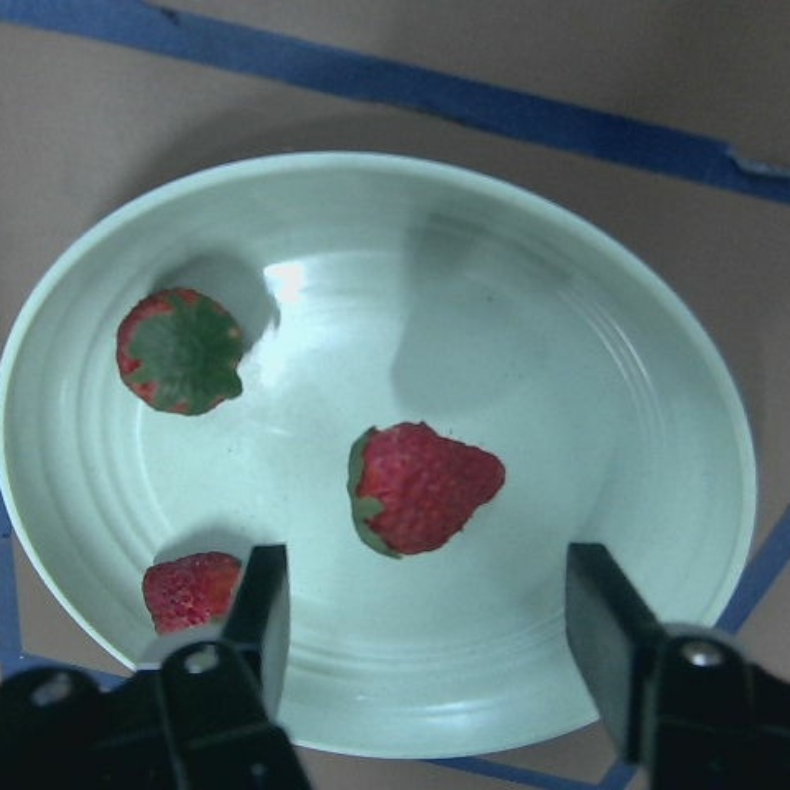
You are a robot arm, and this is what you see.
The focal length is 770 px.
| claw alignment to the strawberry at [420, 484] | 0 millimetres left, 7 millimetres up |
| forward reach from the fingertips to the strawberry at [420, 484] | 40 millimetres |
